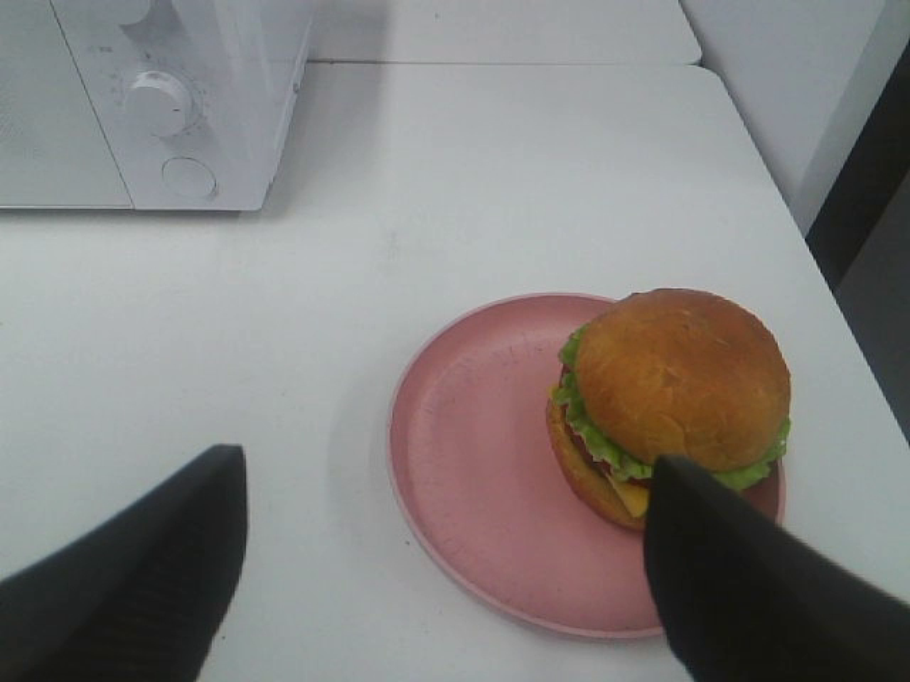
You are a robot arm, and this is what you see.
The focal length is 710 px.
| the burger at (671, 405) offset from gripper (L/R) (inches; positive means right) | 3 |
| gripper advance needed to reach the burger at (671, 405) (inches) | 6 |
